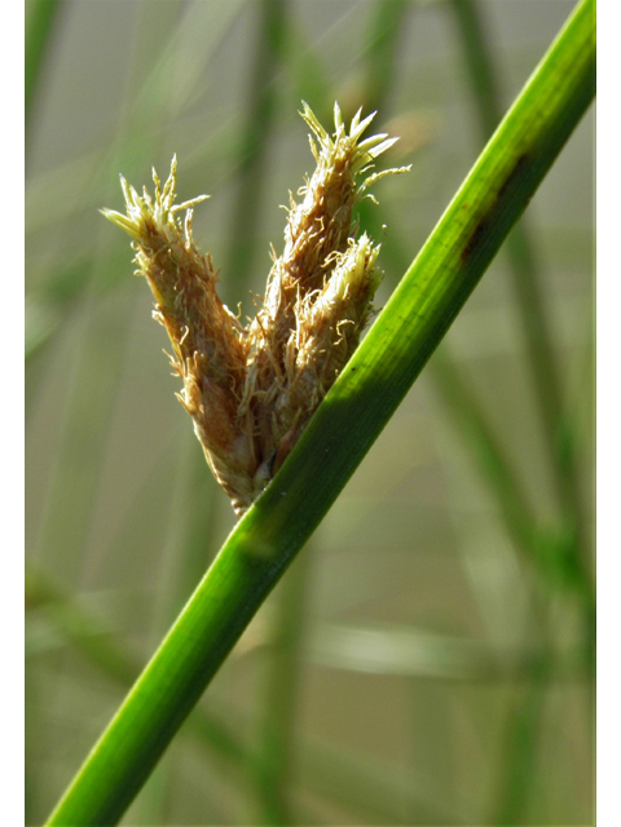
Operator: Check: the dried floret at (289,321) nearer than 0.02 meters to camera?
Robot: No
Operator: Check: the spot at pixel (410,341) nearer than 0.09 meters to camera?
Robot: Yes
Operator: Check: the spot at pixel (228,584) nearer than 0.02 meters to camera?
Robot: No
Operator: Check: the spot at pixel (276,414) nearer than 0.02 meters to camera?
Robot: No
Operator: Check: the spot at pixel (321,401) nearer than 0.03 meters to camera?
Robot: No
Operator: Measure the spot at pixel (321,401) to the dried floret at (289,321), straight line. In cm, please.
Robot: 0.4
